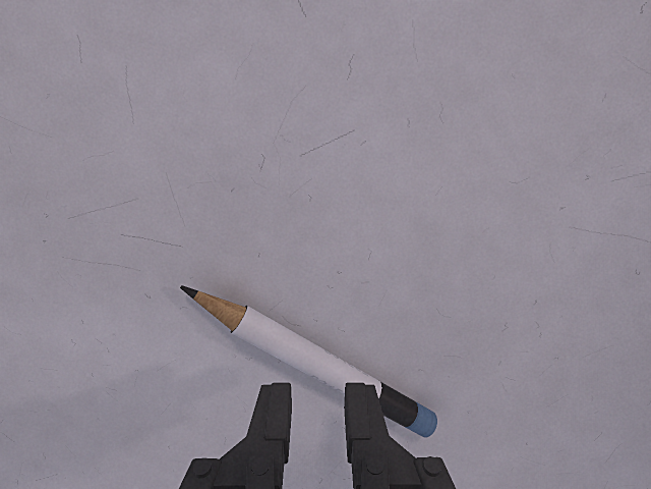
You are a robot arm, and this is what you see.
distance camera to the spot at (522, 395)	17.6 cm
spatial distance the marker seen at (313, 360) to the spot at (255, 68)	10.7 cm
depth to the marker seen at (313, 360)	15.7 cm
